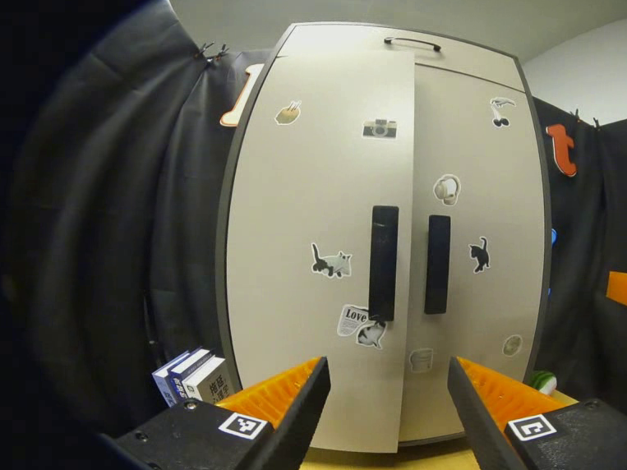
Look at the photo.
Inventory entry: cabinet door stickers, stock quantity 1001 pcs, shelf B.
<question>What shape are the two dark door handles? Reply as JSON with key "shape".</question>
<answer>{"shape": "rectangular"}</answer>
<question>depth of the spot at (274, 93)</question>
<answer>From the lens, the spot at (274, 93) is about 35.7 cm away.</answer>
<question>Can you measure the spot at (265, 308) to the pale cabinet near (476, 152)?</question>
<answer>distance from the spot at (265, 308) to the pale cabinet near (476, 152) is roughly 39.0 cm</answer>
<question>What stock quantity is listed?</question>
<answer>1001 pcs</answer>
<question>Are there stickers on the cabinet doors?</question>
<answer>Yes, there are several stickers on the cabinet doors.</answer>
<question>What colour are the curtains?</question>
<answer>The curtains are black.</answer>
<question>Estimate how far from the lens the pale cabinet near (476, 152) is.</question>
<answer>From the look of it, the pale cabinet near (476, 152) is 32.0 cm from the camera.</answer>
<question>Distance of the spot at (265, 308) from camera < 50 cm? Write 1 for yes and 0 for no.</question>
<answer>1</answer>
